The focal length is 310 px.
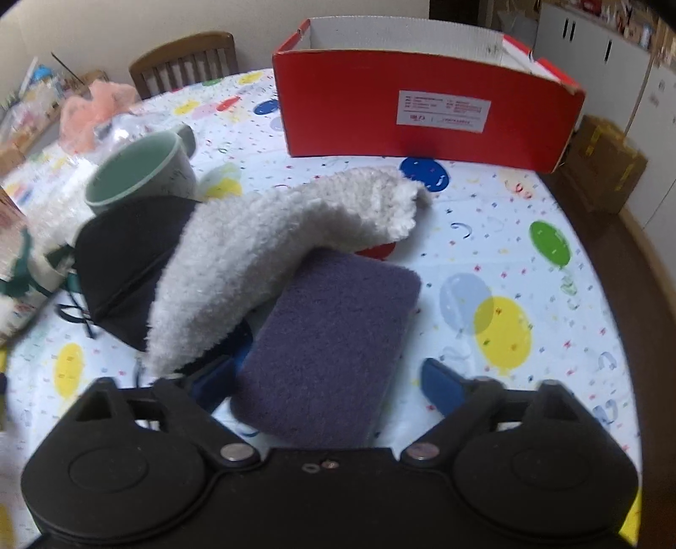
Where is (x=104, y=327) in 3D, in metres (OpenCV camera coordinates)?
(-0.131, 0.022, 0.148)

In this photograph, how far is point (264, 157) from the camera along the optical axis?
11.59 inches

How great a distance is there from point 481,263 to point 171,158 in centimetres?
23.2

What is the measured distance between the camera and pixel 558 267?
0.666 ft

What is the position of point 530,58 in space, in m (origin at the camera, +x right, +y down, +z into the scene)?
(0.234, -0.269, 0.236)

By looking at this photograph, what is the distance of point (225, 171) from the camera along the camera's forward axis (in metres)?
0.288

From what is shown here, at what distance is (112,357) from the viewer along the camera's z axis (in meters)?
0.187

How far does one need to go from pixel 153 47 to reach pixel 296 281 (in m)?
1.277

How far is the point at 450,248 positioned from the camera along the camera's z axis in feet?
0.716

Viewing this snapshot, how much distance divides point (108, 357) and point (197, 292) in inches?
4.82

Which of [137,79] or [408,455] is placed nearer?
[408,455]

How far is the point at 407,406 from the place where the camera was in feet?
0.528

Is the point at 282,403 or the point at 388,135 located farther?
the point at 388,135

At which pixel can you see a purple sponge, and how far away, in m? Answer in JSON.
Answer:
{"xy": [334, 342], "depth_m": 0.141}

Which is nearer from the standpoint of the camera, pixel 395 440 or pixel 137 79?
pixel 395 440

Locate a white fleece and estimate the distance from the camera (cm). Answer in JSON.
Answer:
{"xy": [269, 258], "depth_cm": 15.6}

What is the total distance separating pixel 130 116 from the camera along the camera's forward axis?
1.085 ft

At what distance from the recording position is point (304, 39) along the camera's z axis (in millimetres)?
292

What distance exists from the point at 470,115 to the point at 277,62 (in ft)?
0.546
